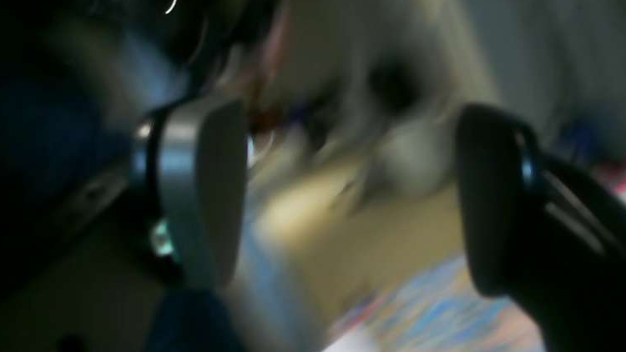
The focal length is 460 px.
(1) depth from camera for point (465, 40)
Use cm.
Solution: 184.3 cm
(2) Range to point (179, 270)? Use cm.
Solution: 9.1 cm
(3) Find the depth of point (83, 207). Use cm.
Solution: 7.9 cm
